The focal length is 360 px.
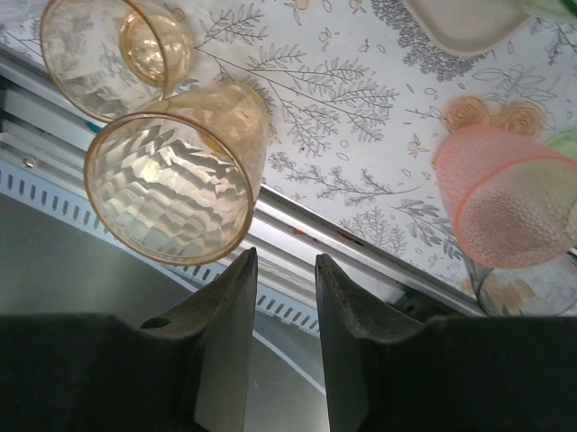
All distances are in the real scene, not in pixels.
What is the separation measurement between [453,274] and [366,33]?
0.784ft

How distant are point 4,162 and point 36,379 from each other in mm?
393

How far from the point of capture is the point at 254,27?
0.254 metres

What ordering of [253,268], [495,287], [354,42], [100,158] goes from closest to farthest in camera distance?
1. [253,268]
2. [100,158]
3. [354,42]
4. [495,287]

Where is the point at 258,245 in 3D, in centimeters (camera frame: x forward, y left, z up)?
(35.4, 3.2, -3.1)

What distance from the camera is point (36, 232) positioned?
37.3cm

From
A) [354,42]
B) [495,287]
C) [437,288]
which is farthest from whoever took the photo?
[437,288]

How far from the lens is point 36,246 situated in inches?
15.05

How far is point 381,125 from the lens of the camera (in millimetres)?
281

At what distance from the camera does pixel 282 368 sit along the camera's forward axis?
0.448m

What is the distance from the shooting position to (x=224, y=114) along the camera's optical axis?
0.585 ft

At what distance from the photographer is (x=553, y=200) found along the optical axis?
22.6 centimetres

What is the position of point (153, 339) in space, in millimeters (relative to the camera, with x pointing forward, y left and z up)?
(44, 17, -16)

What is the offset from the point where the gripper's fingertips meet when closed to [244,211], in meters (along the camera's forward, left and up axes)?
(0.022, 0.020, 0.021)

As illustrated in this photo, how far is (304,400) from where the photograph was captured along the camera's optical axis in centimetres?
47.7

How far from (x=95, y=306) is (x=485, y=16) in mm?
476

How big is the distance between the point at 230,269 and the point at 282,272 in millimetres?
252

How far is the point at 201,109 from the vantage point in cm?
16.7

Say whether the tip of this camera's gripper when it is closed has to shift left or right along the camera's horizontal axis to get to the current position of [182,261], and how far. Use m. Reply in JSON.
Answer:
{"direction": "left", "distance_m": 0.056}

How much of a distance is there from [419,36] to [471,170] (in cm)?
10.8

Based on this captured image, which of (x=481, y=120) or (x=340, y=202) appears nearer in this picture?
(x=481, y=120)

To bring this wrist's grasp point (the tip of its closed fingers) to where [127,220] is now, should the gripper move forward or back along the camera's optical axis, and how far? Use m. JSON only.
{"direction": "forward", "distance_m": 0.036}

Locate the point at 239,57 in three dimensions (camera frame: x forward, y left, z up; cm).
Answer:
(26.5, 3.8, 11.8)

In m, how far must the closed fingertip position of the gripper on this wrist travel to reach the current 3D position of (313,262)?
0.213

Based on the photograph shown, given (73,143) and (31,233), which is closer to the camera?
(73,143)

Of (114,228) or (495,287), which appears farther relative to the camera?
(495,287)

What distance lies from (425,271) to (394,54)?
206 mm
